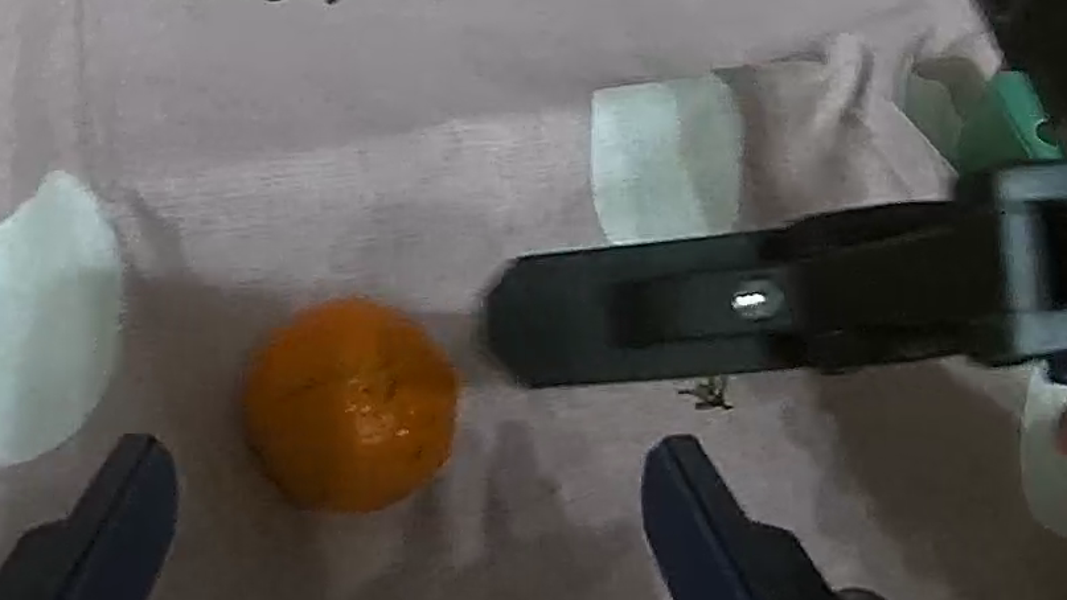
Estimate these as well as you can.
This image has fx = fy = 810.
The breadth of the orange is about 41 millimetres.
